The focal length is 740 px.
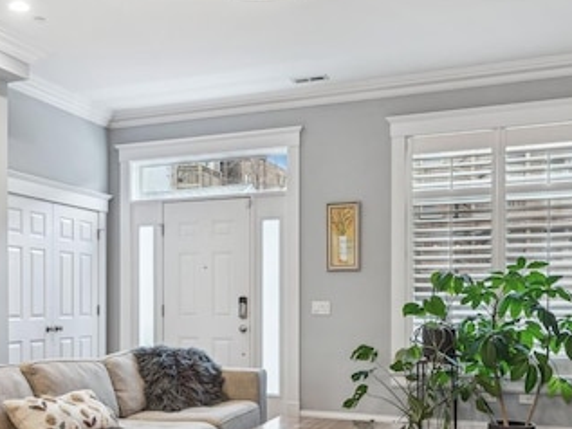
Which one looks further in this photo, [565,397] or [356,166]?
[356,166]

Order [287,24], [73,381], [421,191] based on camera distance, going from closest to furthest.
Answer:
[73,381] → [287,24] → [421,191]

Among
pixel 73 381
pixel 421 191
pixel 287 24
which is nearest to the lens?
pixel 73 381

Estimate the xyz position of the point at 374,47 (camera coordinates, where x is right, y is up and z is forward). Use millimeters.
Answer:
(596, 1148, 5420)

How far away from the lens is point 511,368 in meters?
5.07

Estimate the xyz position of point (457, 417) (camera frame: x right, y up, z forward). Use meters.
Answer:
(1.27, -1.52, 5.59)

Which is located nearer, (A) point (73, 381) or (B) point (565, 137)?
(A) point (73, 381)

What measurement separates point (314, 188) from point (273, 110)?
30.5 inches

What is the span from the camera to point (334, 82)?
6.15 m

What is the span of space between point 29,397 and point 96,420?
13.9 inches

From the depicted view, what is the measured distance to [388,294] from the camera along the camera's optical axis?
598 centimetres

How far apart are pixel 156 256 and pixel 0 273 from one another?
77.5 inches

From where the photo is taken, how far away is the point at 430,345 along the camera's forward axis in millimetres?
5233

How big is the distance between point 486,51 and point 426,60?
0.41 metres

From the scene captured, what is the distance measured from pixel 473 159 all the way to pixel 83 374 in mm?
3418

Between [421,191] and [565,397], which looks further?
[421,191]

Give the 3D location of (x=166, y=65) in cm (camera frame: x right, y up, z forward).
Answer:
(-90, 111, 564)

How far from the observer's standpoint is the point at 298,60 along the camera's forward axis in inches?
222

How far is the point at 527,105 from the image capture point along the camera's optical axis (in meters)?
5.79

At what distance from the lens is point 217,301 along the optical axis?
6539 mm

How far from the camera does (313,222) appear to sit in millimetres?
6262

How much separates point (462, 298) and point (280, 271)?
5.20 feet

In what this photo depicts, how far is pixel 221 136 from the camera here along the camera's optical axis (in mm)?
6560
